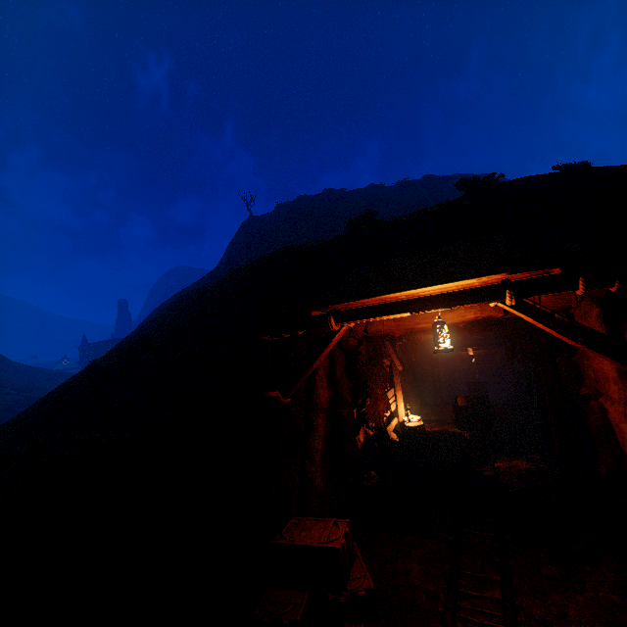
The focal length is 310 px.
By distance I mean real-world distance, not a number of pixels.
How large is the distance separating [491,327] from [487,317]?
16.6 ft

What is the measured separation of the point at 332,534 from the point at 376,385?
450 centimetres

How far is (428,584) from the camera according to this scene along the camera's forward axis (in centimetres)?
490

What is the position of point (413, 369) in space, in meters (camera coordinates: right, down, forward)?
(5.05, 2.84, 15.78)

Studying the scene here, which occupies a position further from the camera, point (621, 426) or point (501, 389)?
point (501, 389)

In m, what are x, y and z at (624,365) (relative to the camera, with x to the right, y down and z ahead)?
(3.20, 0.54, 3.23)

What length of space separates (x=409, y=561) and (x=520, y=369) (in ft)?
53.7

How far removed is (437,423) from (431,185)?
33779 mm

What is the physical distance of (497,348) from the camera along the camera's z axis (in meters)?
19.6

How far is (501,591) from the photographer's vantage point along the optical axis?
14.9ft

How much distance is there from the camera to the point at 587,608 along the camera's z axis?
13.4 ft

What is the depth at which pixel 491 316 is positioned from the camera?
5.61 meters

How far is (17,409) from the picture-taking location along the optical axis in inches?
1526

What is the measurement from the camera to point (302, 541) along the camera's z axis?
4637 millimetres

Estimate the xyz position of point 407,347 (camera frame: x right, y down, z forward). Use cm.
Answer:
(481, 174, 1612)

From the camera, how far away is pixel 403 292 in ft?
14.2

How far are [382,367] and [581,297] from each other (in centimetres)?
474

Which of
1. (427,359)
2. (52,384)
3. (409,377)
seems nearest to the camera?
(409,377)

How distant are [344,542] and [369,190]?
38339 millimetres

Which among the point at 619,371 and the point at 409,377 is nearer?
the point at 619,371

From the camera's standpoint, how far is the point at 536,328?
679 cm

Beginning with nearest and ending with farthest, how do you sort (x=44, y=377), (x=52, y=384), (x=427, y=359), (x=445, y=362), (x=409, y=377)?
(x=409, y=377)
(x=427, y=359)
(x=445, y=362)
(x=52, y=384)
(x=44, y=377)

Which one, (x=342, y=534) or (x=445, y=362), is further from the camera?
(x=445, y=362)
